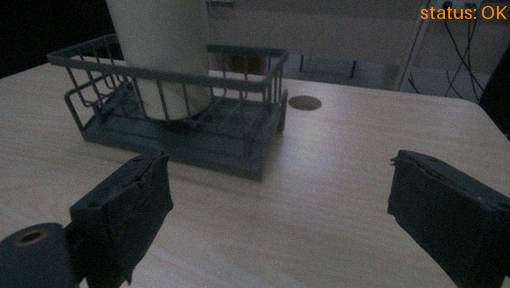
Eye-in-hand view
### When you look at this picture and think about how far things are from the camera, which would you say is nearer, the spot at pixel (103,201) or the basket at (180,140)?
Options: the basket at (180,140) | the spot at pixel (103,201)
the spot at pixel (103,201)

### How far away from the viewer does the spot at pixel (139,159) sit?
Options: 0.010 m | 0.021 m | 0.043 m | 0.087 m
0.087 m

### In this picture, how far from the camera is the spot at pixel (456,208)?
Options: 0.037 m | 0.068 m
0.068 m

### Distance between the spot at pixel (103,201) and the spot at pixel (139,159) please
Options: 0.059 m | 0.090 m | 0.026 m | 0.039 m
0.026 m

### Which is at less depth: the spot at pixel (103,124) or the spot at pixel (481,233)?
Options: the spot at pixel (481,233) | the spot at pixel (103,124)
the spot at pixel (481,233)

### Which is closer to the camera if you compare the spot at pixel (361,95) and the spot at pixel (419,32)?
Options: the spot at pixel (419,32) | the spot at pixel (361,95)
the spot at pixel (361,95)

